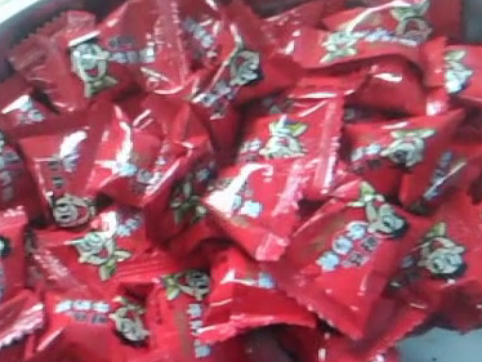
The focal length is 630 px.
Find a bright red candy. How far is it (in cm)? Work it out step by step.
Pixel: (339, 262)
Edge pixels: (308, 308), (385, 201)
Size in the image = √((385 − 308)² + (308 − 201)²) = 132 px
Physical size ≈ 3.3 cm
Distance = focal length × physical size ÷ size in the image = 630 × 3.3 ÷ 132 = 15.8 cm
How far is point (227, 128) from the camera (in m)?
0.182
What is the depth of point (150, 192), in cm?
17.2
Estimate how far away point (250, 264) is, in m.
0.161
